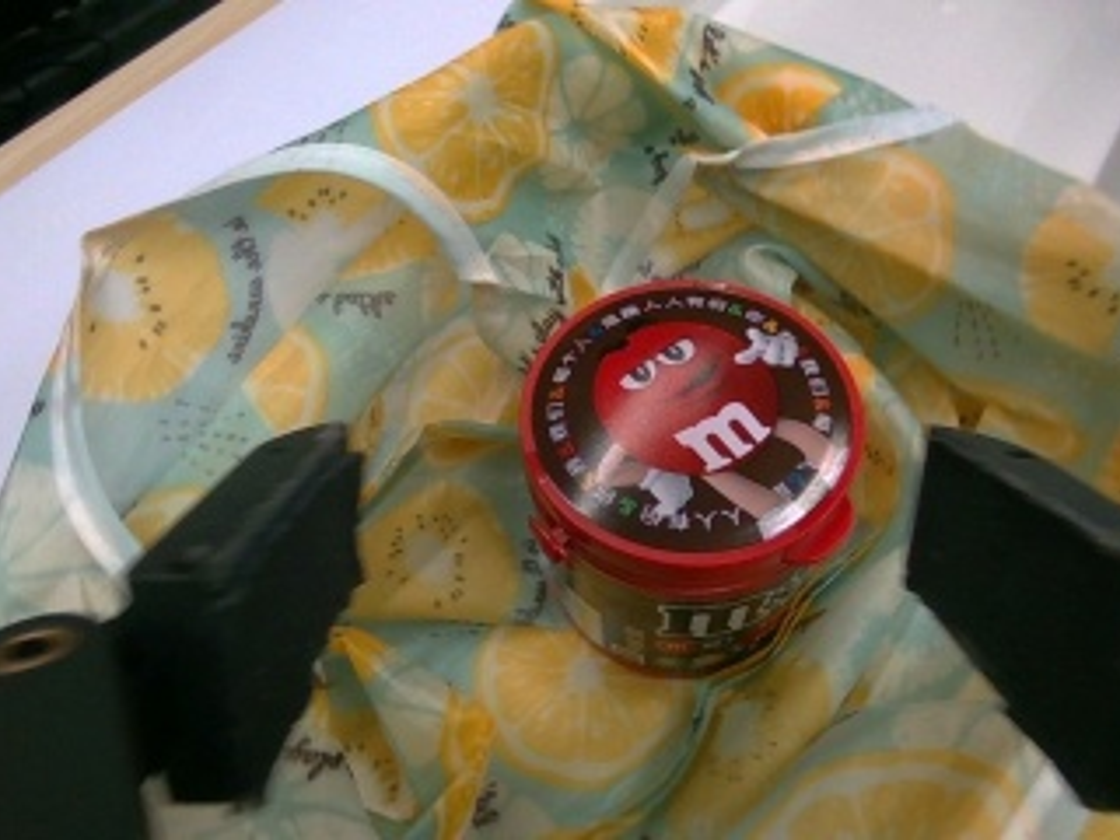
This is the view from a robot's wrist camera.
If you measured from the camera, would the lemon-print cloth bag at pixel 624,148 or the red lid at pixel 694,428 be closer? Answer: the red lid
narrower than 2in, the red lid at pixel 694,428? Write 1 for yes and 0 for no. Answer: 0
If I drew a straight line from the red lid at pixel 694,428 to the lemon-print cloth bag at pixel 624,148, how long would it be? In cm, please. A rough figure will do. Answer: 11cm
